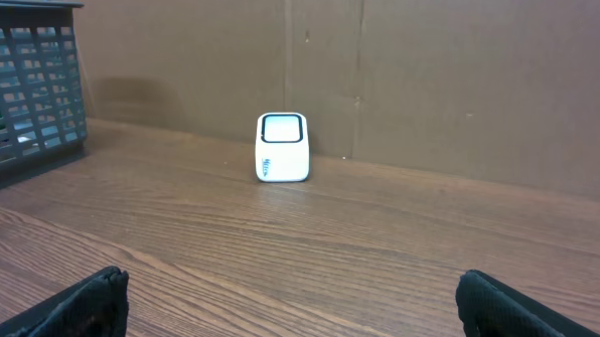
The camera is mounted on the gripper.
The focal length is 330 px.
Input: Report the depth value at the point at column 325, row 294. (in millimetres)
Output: 337 millimetres.
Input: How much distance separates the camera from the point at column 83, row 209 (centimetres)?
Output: 47.9 centimetres.
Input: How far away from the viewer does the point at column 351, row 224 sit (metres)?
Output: 0.449 metres.
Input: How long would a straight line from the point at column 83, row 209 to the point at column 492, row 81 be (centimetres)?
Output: 65.3 centimetres.
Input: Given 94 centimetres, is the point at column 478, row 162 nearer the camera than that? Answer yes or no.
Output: Yes.
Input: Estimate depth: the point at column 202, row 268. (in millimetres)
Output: 370 millimetres.
